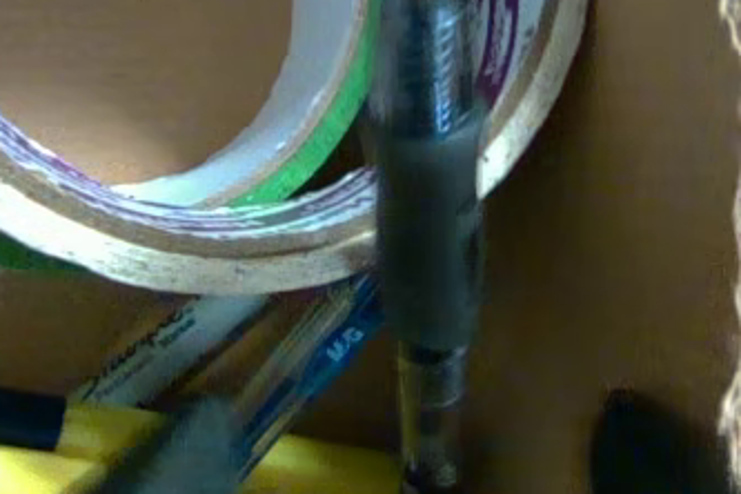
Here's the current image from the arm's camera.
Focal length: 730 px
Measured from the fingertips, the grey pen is 0.046 metres away.
